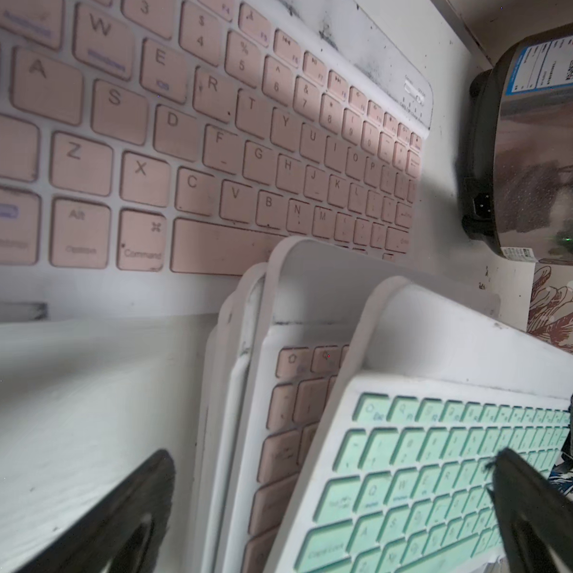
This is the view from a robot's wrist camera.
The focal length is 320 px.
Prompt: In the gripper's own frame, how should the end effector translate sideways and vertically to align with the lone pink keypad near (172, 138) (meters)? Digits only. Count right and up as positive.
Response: -0.06, 0.08

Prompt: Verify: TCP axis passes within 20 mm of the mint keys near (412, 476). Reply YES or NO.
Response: NO

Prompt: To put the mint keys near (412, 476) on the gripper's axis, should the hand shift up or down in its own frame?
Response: down

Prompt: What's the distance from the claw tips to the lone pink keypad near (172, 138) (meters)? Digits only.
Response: 0.11

